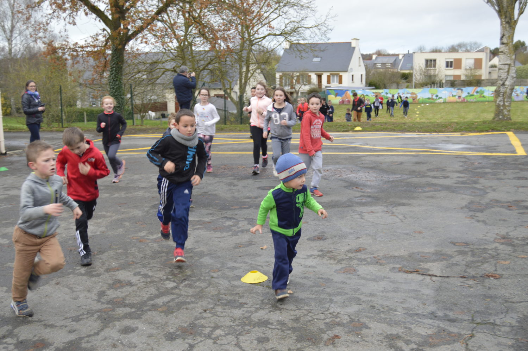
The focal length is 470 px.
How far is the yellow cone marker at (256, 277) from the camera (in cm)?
478.1
